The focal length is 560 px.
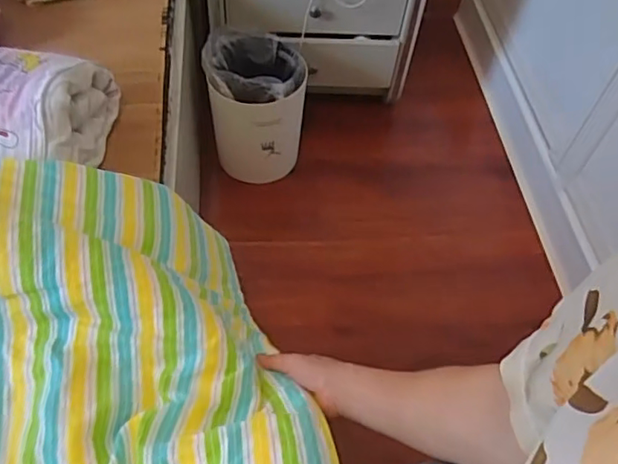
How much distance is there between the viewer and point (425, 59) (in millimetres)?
1473

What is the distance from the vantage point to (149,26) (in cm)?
104.1

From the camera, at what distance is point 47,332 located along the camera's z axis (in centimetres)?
61.0

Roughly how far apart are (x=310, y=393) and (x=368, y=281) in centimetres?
58.8

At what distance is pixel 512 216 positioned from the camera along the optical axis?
1361 millimetres

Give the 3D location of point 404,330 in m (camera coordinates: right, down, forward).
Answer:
(0.186, 0.193, 1.103)

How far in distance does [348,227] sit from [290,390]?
0.710 metres

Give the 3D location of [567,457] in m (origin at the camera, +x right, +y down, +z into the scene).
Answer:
(0.126, 0.111, 0.281)

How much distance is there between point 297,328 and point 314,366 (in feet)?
1.545

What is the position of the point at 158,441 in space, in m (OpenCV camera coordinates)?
(-0.143, 0.198, 0.522)

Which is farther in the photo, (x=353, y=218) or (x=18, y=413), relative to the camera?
(x=353, y=218)

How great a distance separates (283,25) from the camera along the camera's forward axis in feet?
4.255

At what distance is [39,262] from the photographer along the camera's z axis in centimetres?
59.0

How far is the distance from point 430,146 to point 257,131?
0.490m

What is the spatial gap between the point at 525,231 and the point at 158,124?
0.881 meters

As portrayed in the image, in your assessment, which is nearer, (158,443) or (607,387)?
(607,387)

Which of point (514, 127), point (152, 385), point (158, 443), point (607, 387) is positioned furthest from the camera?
point (514, 127)

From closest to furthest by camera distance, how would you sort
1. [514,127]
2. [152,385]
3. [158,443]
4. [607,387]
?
[607,387]
[158,443]
[152,385]
[514,127]

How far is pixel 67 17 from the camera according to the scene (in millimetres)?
1027

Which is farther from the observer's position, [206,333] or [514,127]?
[514,127]

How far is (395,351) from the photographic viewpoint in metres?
1.064

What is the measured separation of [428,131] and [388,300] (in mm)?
519

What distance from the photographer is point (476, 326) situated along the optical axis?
3.655ft
